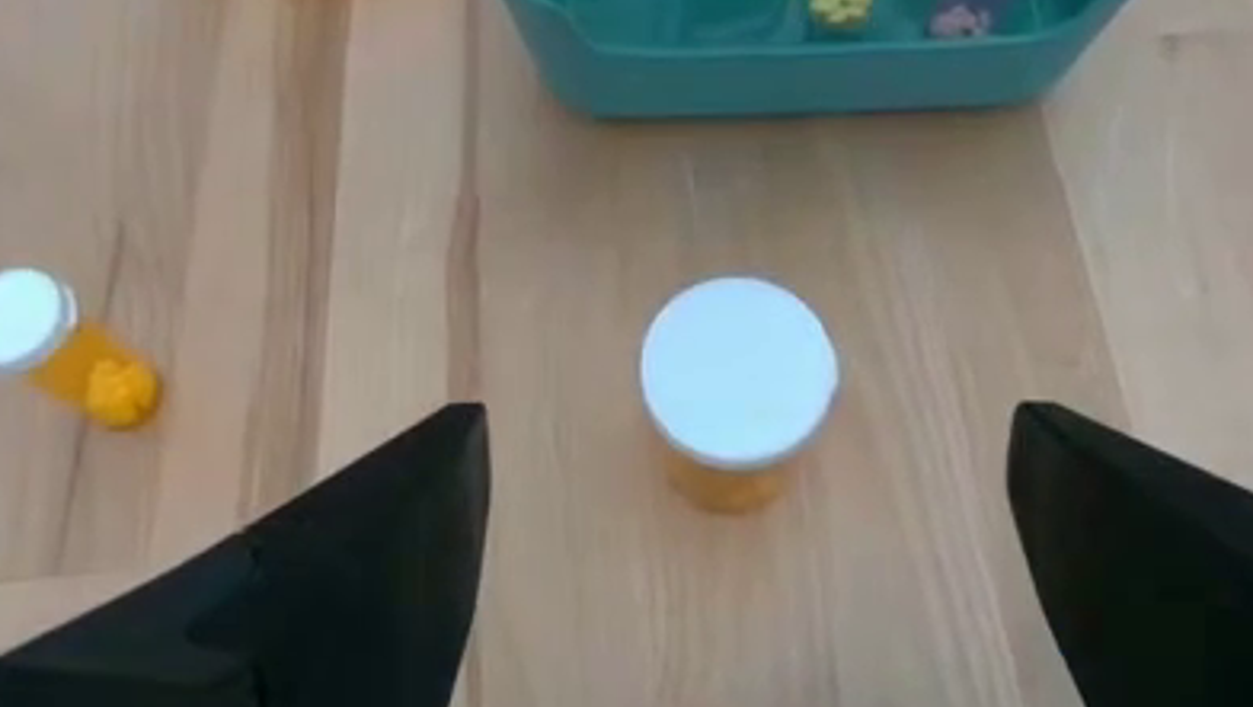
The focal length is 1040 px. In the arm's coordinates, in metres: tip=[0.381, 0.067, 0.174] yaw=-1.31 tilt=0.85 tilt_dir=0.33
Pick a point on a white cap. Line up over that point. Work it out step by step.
White cap: pixel (739, 353)
Spot straight below the gripper: (741, 661)
Offset right in the image: about 0.002 m
Offset up in the image: about 0.058 m
Image right, in the arm's axes = (cos(yaw), sin(yaw)) = (cos(-1.31), sin(-1.31)) = (0.258, -0.966)
Image up, in the arm's axes = (-sin(yaw), cos(yaw)) = (0.966, 0.258)
Move = offset right * image right + offset up * image up = 0.002 * (0.258, -0.966) + 0.058 * (0.966, 0.258) = (0.057, 0.013) m
New position = tip + move = (0.381, 0.067) + (0.057, 0.013) = (0.438, 0.080) m
Length of the move = sqrt(0.057^2 + 0.013^2) = 0.058 m
Lined up already (within 0.02 m)? 0.058 >= 0.02, so no
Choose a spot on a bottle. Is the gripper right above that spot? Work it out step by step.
Bottle: pixel (20, 334)
Spot straight below the gripper: (741, 661)
Offset right in the image: about -0.174 m
Offset up in the image: about 0.068 m
Image right, in the arm's axes = (cos(yaw), sin(yaw)) = (cos(-1.31), sin(-1.31)) = (0.258, -0.966)
Image up, in the arm's axes = (-sin(yaw), cos(yaw)) = (0.966, 0.258)
Move = offset right * image right + offset up * image up = -0.174 * (0.258, -0.966) + 0.068 * (0.966, 0.258) = (0.021, 0.186) m
New position = tip + move = (0.381, 0.067) + (0.021, 0.186) = (0.402, 0.253) m
Length of the move = sqrt(0.021^2 + 0.186^2) = 0.187 m
Lined up (within 0.02 m)? 0.187 >= 0.02, so no
